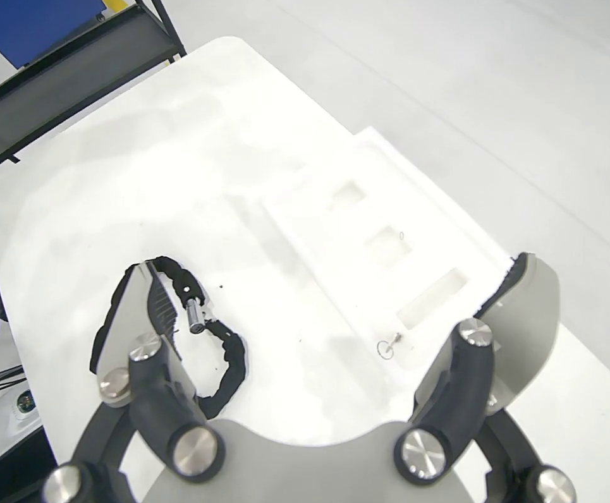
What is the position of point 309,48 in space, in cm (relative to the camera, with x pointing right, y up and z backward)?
(1.4, 99.9, -143.3)

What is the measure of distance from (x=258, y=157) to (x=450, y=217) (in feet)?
1.022

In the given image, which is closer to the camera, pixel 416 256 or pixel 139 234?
pixel 416 256

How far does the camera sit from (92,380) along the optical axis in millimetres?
406

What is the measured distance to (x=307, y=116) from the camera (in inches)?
20.12

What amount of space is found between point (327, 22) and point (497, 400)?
1864 millimetres

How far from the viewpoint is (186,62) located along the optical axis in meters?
0.604

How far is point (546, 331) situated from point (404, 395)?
0.314 metres

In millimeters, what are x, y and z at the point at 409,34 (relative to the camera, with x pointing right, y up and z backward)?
(502, 1061, -1378)

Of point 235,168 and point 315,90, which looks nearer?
point 235,168

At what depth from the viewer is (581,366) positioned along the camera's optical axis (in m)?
0.326

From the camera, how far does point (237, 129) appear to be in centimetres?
52.3

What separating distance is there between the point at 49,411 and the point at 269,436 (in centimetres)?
29.9

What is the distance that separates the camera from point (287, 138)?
50.2 centimetres

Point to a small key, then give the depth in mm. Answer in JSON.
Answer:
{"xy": [387, 346], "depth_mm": 335}

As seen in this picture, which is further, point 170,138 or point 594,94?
point 594,94

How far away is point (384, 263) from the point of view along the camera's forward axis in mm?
377

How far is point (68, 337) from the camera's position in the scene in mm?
430
